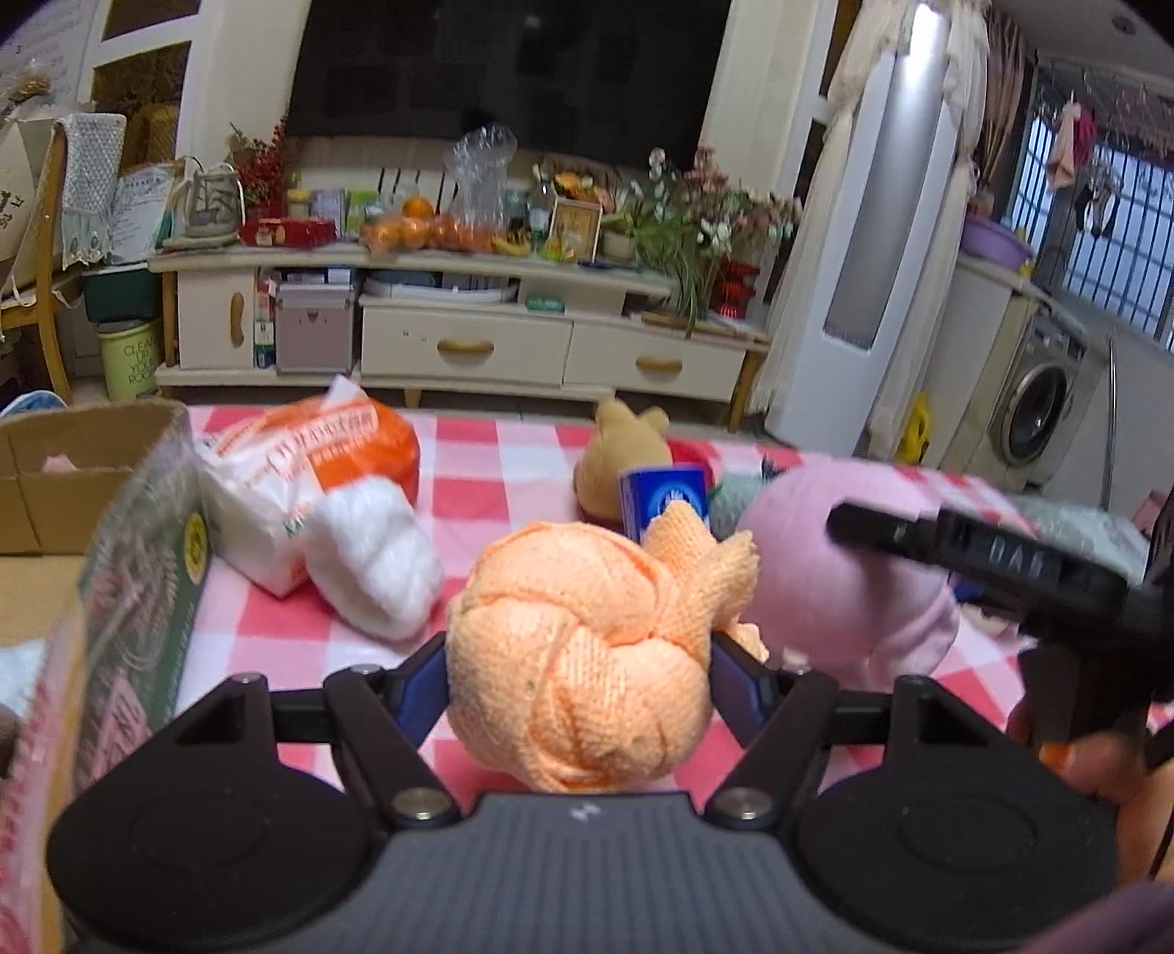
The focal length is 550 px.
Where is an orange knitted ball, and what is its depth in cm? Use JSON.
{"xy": [577, 634], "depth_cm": 11.4}
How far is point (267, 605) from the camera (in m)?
0.251
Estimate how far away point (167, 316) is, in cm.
102.7
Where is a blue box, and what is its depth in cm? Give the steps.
Pixel: (646, 488)
Edge pixels: (622, 507), (706, 499)
Size in pixels = √((706 - 622)² + (507 - 499)²) = 84 px
Real size ≈ 5.3 cm
Distance from the camera = focal length · real size / size in pixels = 550 · 5.3 / 84 = 34.7 cm
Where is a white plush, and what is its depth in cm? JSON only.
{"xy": [376, 568], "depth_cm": 23.3}
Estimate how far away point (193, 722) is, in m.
0.069
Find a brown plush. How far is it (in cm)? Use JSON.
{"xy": [625, 442], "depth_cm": 34.2}
